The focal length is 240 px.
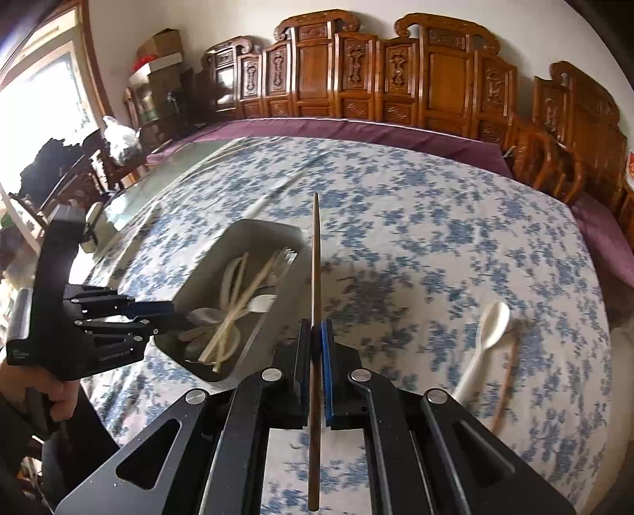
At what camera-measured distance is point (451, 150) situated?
0.773 metres

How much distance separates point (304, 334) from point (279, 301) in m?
0.143

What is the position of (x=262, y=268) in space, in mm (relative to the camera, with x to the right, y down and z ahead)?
(-73, 1, 333)

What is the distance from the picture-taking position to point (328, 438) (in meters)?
0.191

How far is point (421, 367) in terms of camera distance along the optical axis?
0.225 meters

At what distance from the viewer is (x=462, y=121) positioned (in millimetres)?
842

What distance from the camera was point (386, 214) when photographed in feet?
1.263

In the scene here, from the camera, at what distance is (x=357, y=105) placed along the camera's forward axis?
1050mm

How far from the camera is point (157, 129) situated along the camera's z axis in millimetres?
1280

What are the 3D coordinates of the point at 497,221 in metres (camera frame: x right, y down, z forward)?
(0.333, -0.085, 0.351)

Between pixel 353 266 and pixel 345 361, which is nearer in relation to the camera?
pixel 345 361

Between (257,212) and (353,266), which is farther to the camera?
(257,212)

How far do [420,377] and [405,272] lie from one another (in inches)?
5.51

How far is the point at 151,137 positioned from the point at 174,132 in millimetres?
185

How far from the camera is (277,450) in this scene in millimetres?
186

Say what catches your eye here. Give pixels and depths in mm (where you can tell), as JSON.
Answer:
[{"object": "white spoon", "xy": [485, 337], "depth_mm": 230}, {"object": "tray", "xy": [274, 317], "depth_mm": 245}, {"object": "brown chopstick", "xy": [314, 253]}]

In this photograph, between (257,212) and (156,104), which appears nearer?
(257,212)

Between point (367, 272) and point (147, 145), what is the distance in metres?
1.798
